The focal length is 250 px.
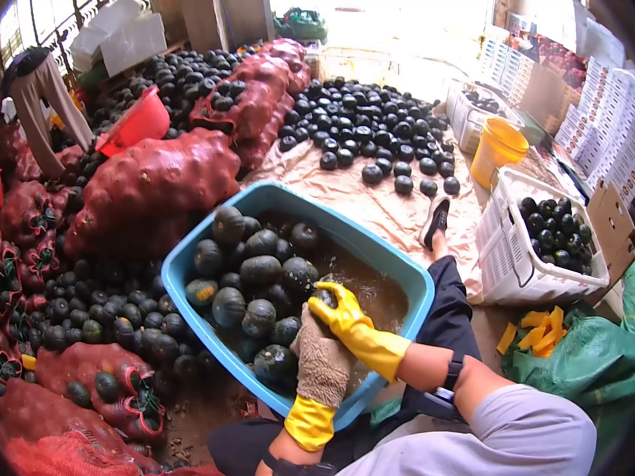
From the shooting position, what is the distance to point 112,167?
0.666m

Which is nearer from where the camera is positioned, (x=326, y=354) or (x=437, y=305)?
(x=326, y=354)

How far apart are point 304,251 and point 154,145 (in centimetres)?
79.8

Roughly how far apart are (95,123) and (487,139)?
3.072 m

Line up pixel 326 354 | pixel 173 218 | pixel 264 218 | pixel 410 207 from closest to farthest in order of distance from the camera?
1. pixel 326 354
2. pixel 264 218
3. pixel 173 218
4. pixel 410 207

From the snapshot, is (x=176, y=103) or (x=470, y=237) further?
(x=176, y=103)

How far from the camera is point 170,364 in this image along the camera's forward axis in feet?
1.812

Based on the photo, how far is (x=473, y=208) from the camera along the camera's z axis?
1.022m

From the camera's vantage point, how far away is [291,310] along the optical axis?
58.2 centimetres

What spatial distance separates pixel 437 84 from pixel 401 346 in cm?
188.4

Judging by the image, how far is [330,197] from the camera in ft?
3.543

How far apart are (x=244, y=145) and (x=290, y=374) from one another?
1.032 metres

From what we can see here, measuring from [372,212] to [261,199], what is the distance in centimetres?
50.9

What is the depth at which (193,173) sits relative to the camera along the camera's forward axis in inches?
33.97

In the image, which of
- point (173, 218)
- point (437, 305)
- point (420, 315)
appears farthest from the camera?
point (173, 218)

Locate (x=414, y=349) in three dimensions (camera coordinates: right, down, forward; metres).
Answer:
(0.159, 0.181, 0.346)

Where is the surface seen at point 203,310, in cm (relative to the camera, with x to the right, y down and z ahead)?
(-28.7, 18.5, 55.0)

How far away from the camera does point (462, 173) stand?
115.2 centimetres

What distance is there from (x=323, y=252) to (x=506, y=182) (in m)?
0.718

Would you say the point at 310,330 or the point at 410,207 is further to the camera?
the point at 410,207

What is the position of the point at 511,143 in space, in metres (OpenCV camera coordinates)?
(1.033, -0.486, 0.908)

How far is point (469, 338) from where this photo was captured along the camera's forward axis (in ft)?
1.613

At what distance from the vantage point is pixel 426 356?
1.061ft
